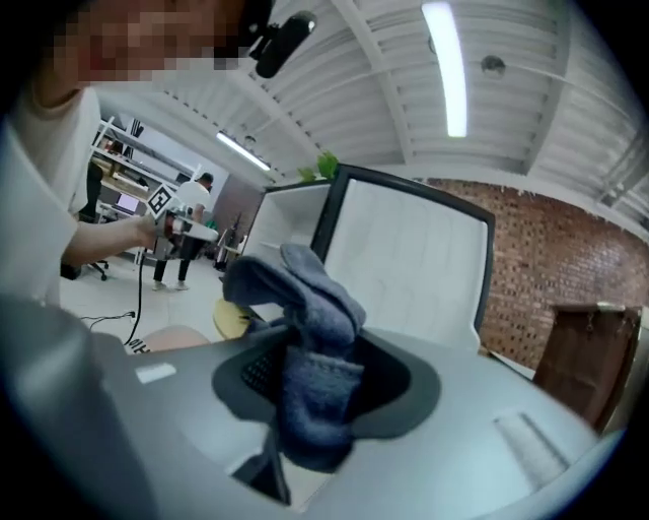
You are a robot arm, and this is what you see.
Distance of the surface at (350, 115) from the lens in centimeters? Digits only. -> 154
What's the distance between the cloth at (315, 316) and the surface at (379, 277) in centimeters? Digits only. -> 23
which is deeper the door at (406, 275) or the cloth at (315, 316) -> door
